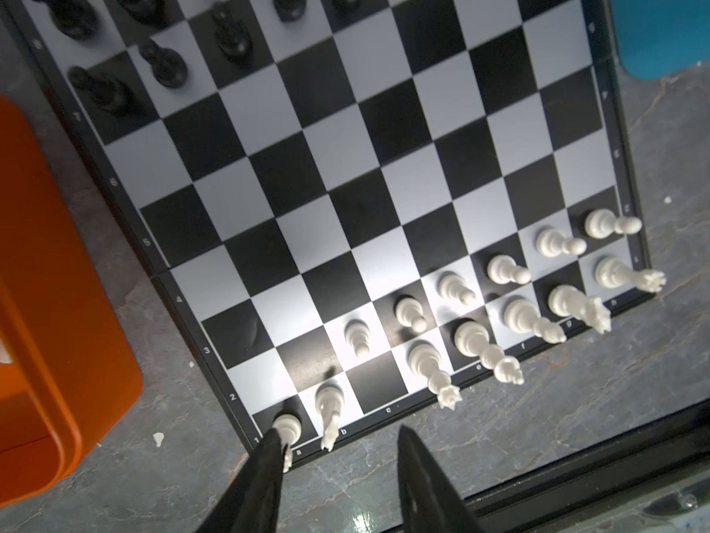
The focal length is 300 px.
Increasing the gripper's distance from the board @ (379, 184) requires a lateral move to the left.
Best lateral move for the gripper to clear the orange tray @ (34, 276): right.
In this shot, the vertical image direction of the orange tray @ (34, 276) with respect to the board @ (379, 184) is down.
